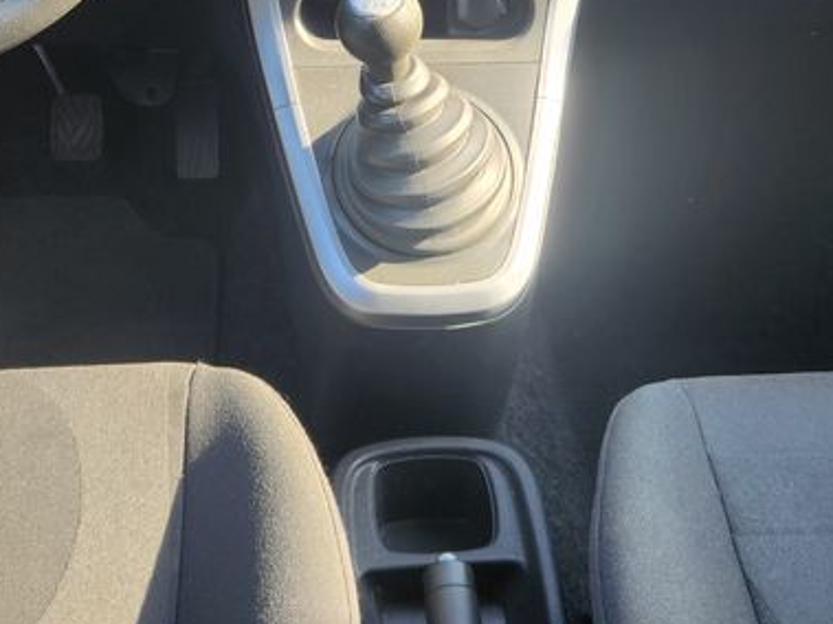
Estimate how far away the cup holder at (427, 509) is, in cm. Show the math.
Edge pixels: (374, 505), (495, 505)
Real span ≈ 7.7 cm
Apparent span = 495 - 374 = 121 px
Focal length ≈ 1490 px
Depth = focal length · real span / apparent span = 1490 · 7.7 / 121 = 94.8 cm
